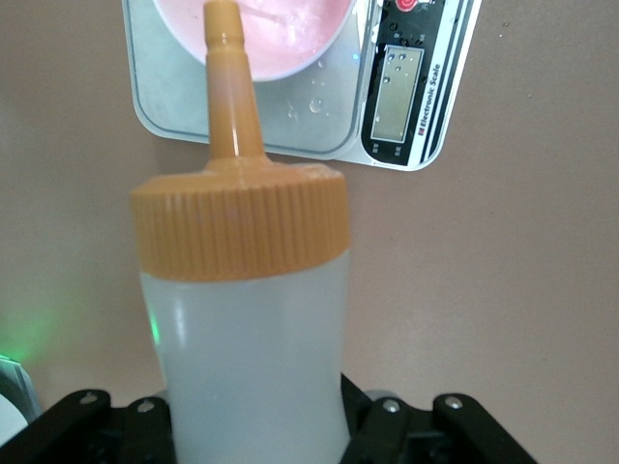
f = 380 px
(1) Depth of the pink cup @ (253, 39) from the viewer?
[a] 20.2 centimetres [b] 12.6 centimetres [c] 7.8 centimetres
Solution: [a] 20.2 centimetres
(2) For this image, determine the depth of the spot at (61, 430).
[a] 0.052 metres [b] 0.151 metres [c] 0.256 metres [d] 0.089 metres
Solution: [d] 0.089 metres
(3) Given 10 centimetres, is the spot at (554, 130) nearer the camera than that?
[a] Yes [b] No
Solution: [b] No
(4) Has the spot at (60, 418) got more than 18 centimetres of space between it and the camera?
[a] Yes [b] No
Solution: [b] No
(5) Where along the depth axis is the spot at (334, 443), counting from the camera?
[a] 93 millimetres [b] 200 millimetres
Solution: [a] 93 millimetres
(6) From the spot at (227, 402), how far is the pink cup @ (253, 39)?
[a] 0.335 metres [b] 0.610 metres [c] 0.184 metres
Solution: [c] 0.184 metres
